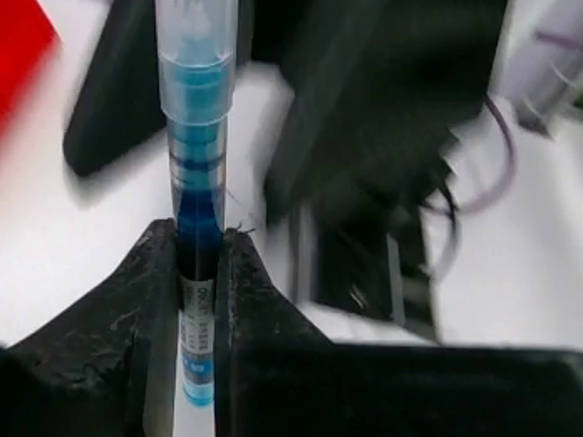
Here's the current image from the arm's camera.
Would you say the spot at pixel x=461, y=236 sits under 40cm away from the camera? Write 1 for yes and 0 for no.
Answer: 0
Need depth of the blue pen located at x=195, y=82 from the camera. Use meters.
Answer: 0.104m.
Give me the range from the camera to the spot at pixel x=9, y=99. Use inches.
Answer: 20.5in.
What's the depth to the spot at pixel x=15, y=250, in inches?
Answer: 18.8in.
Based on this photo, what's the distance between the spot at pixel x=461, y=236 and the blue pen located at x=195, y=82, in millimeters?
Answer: 591mm.
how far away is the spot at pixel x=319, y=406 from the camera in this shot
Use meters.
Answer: 0.034m.
